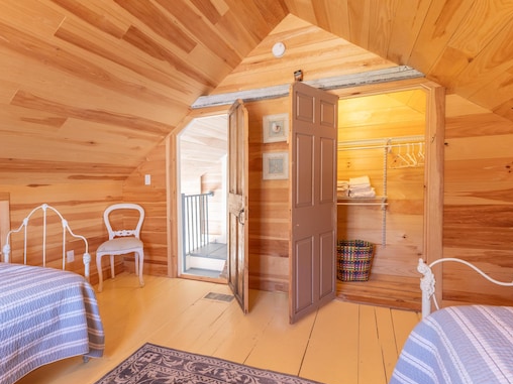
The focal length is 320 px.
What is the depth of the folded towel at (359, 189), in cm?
356.6
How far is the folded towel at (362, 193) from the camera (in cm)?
355.5
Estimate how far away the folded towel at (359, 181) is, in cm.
361.5
